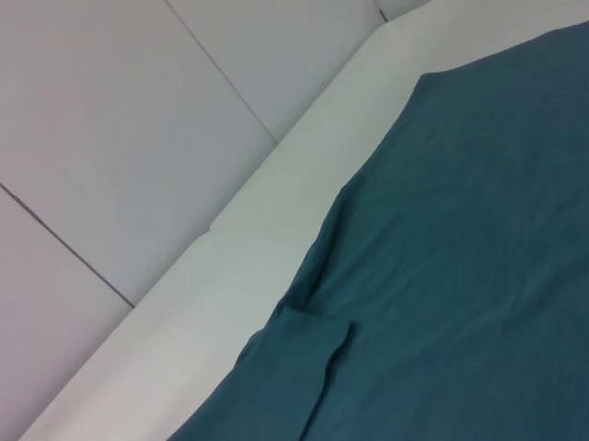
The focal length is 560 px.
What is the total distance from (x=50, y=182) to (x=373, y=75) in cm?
52.8

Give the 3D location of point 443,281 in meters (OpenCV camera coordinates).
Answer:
(0.109, 0.045, 0.427)

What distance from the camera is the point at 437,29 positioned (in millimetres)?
892

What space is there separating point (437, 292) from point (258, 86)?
2.155 feet

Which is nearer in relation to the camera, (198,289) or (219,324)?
(219,324)

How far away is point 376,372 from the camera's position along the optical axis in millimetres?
400

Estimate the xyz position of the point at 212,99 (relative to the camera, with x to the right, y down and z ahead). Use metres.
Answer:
(-0.146, -0.205, 0.931)

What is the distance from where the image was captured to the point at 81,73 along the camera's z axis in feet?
2.658

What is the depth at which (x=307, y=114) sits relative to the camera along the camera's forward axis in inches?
39.76

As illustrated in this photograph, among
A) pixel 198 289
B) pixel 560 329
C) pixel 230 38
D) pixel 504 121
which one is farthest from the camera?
pixel 230 38

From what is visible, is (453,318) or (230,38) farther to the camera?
(230,38)

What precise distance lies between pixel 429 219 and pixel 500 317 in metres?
0.153

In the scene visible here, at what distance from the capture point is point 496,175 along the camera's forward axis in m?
0.487

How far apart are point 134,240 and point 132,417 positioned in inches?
13.02

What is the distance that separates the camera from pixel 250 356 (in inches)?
19.66

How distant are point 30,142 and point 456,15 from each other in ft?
2.179

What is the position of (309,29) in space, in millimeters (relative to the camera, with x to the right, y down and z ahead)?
(18, -361, 1046)

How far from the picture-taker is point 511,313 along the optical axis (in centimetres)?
36.1

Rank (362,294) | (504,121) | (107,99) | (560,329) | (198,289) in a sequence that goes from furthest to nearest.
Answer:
(107,99), (198,289), (504,121), (362,294), (560,329)

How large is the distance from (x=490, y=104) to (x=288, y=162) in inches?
14.39

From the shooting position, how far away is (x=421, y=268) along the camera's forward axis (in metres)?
0.455

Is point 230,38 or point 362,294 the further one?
point 230,38

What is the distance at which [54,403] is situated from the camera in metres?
0.760
